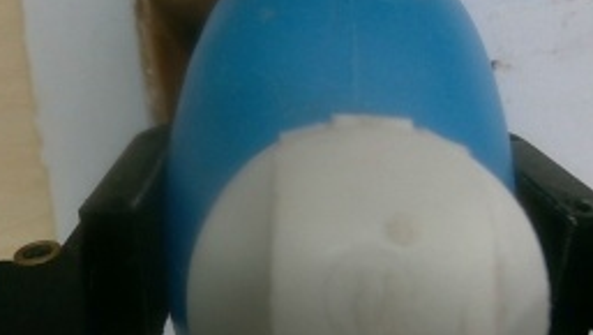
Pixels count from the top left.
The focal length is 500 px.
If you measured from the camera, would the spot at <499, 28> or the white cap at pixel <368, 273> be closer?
white cap at pixel <368, 273>
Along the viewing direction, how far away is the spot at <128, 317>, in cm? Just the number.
7.7
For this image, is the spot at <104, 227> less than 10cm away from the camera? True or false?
true
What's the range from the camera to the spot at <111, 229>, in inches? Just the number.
2.8
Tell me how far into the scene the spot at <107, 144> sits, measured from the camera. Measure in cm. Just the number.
33.2
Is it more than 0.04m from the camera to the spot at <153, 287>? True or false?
true
